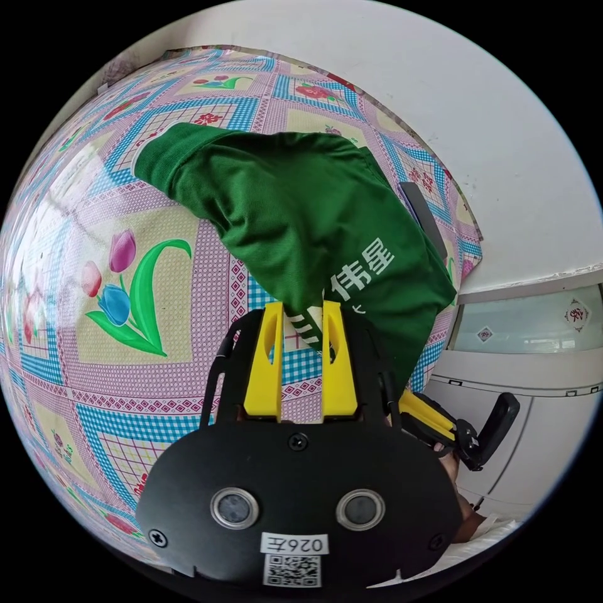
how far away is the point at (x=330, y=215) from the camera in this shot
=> 18.8 centimeters
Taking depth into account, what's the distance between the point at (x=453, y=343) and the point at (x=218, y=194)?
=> 244.1 centimeters
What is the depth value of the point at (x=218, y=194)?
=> 13.0 centimeters
